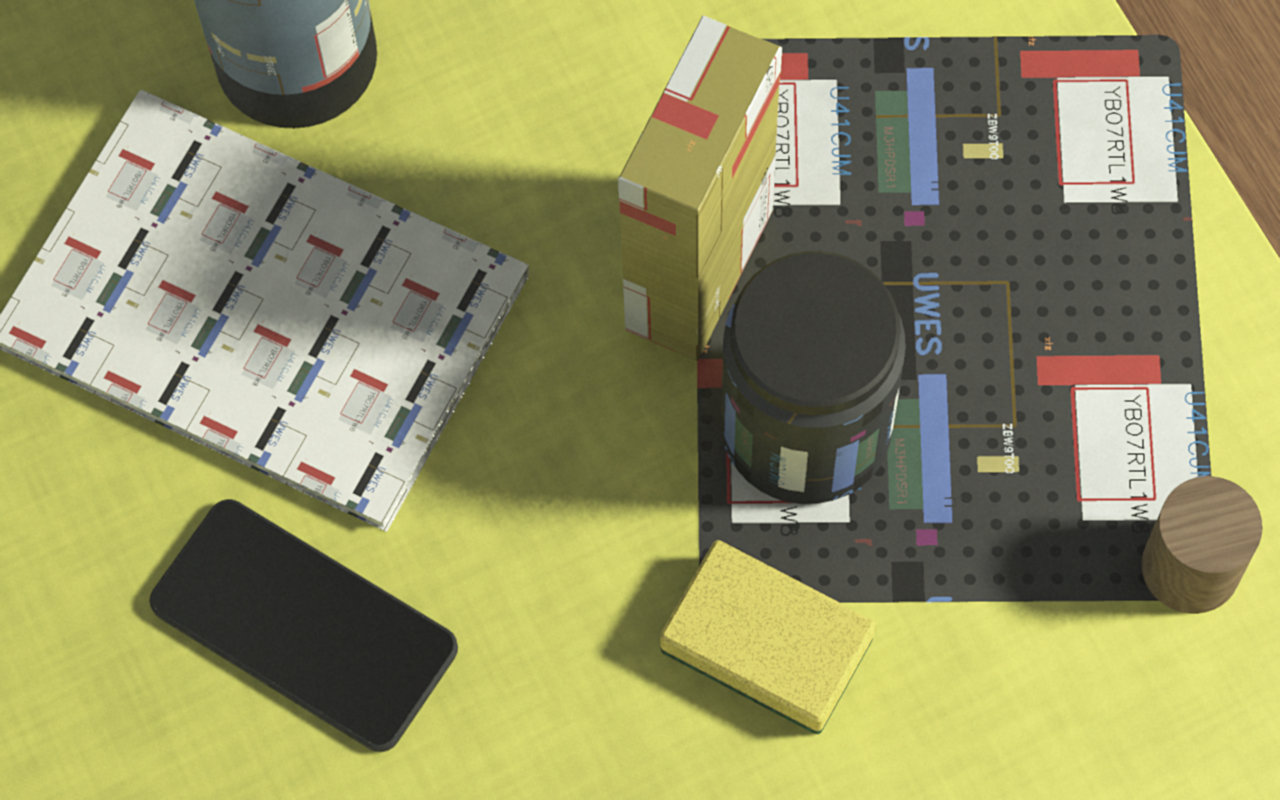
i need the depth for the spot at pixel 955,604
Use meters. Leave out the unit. 1.58
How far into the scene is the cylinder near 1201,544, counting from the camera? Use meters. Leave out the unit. 1.52
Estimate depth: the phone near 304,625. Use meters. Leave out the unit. 1.57
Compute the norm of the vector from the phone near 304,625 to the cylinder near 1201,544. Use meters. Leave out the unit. 0.44
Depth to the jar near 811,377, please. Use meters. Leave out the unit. 1.48
